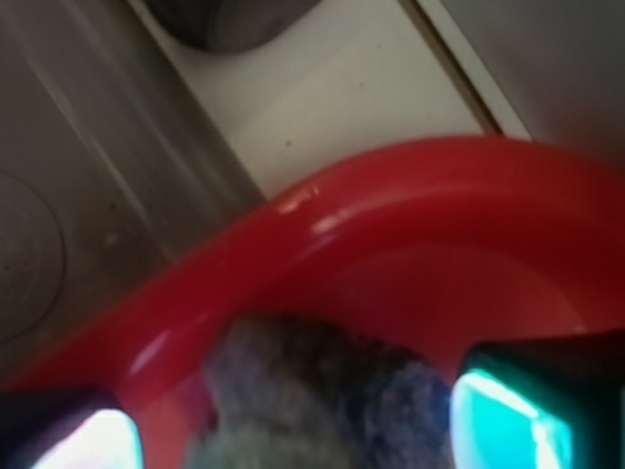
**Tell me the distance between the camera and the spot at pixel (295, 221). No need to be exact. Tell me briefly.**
Looks like 78 mm.

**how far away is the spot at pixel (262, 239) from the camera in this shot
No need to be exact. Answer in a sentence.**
The depth is 77 mm.

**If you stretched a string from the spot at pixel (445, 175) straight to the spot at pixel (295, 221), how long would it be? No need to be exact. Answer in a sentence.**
I'd say 30 mm.

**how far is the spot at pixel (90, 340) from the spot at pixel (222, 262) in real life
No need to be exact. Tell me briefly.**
Approximately 28 mm.

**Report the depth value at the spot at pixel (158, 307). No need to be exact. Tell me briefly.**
About 74 mm from the camera.

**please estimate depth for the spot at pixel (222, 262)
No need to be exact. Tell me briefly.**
Depth: 76 mm.

